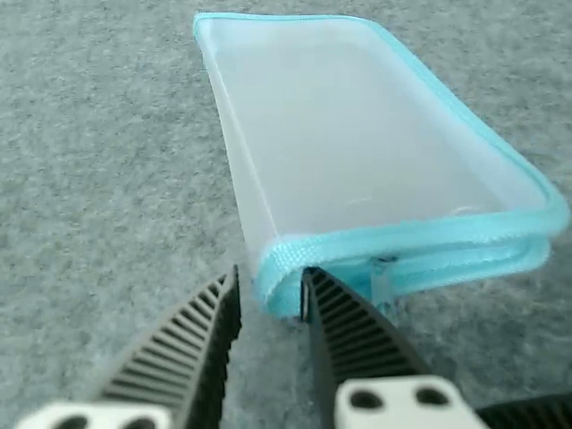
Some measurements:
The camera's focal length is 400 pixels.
less depth (the surface at <17, 341> vs the surface at <353, 113>): surface at <17, 341>
the pouch seen at <357, 134> depth estimate (m): 0.212
measured depth of the surface at <147, 104> (m): 0.249
deeper of the surface at <218, 38> and the surface at <323, 283>: surface at <218, 38>
depth reading for the surface at <46, 235> (m): 0.209
the surface at <207, 257> depth value (m): 0.197
the pouch seen at <357, 134> to the surface at <147, 104> dist (m): 0.132
